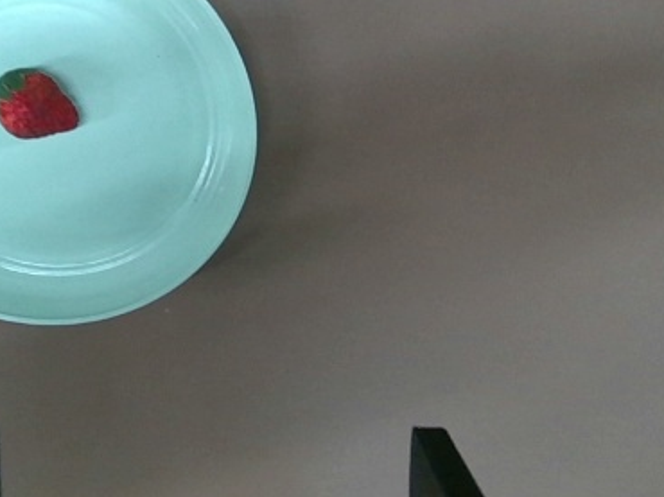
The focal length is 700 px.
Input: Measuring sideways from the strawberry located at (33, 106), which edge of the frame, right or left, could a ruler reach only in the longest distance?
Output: Right
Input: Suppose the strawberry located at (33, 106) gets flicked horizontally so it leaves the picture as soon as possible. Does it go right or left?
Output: Left
